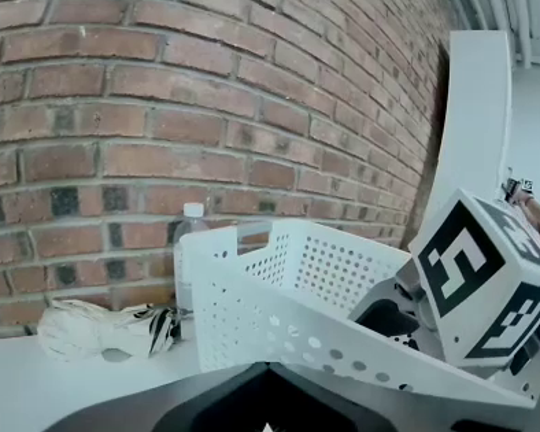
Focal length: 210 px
distance to the surface at (302, 214) minus distance to the surface at (210, 379) = 417 mm.
estimated depth of the surface at (132, 165) = 279 mm.
the surface at (196, 317) distance to camera = 192 mm.
camera proximity the surface at (400, 130) vs the surface at (119, 195) = The surface at (119, 195).
the surface at (211, 76) distance from lens = 312 mm.
line length the surface at (132, 165) to the surface at (196, 317) = 241 mm.
